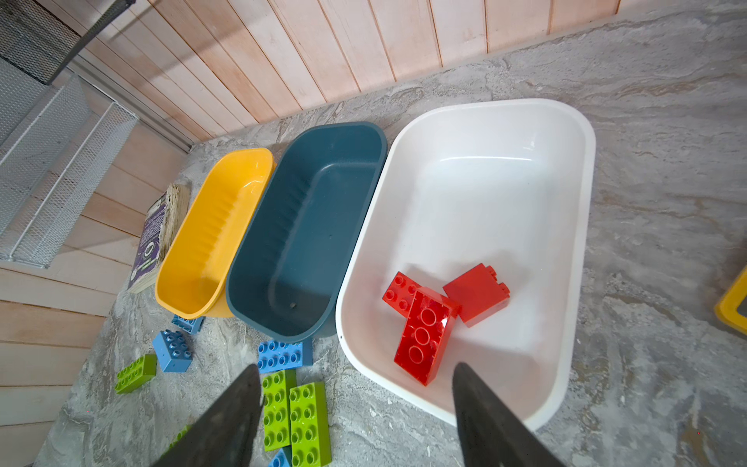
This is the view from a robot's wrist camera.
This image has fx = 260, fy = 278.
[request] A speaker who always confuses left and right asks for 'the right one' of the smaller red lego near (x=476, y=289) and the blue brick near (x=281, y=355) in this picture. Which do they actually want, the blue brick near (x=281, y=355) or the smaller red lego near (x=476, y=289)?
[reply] the blue brick
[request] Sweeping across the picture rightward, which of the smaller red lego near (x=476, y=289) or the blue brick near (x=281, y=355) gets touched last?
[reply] the smaller red lego
